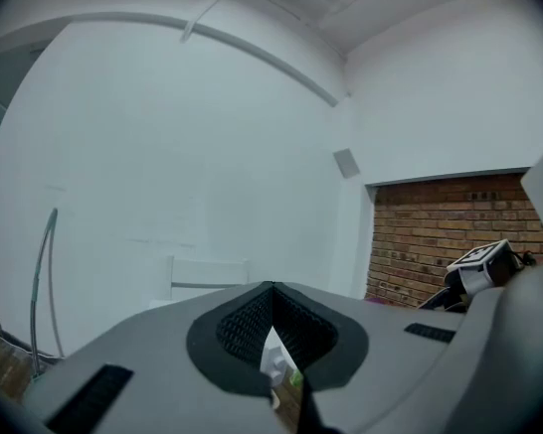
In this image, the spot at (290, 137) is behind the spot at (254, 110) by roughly 13 centimeters.
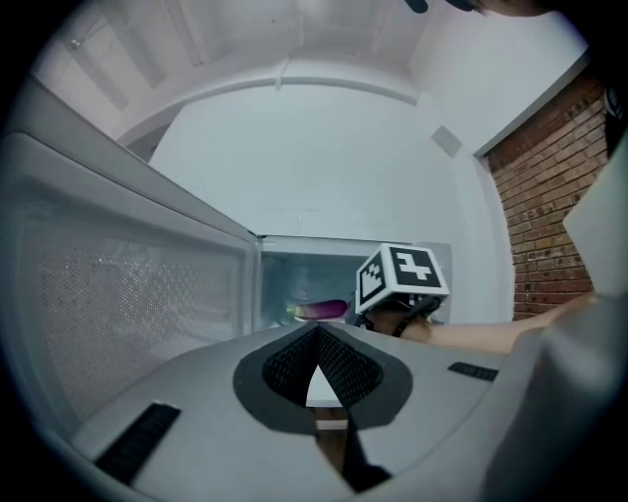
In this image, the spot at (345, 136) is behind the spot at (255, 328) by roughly 48 centimeters.
